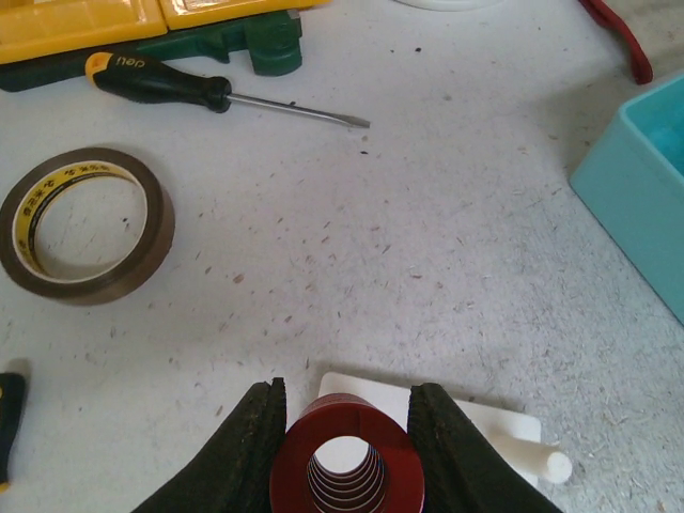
Operator: The point at <569, 293> closer than 30 cm to the lens?
Robot: yes
Operator: The point at <470, 86> closer than 25 cm to the lens?
Robot: no
Operator: The point at <600, 294> closer than 20 cm to the lens?
Robot: no
Operator: The point at <418, 321> closer than 40 cm to the lens?
Robot: yes
Operator: The point at <120, 122> closer than 10 cm to the lens?
Robot: no
Operator: The point at <423, 312> closer than 30 cm to the lens?
Robot: yes
